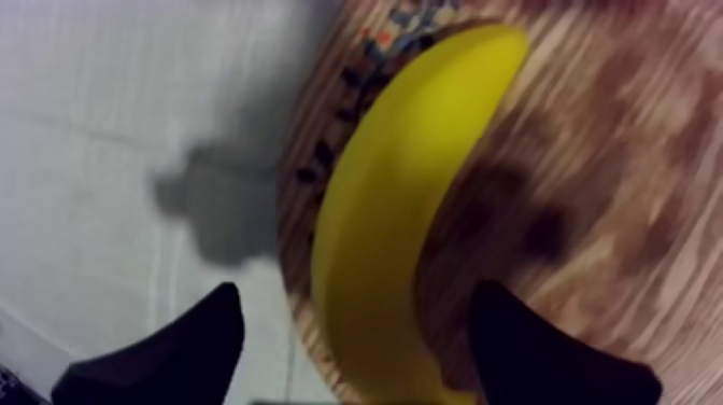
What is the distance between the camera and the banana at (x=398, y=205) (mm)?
110 mm.
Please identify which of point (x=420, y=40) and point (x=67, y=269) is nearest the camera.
Point (x=420, y=40).
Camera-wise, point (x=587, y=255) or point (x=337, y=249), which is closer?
Point (x=337, y=249).
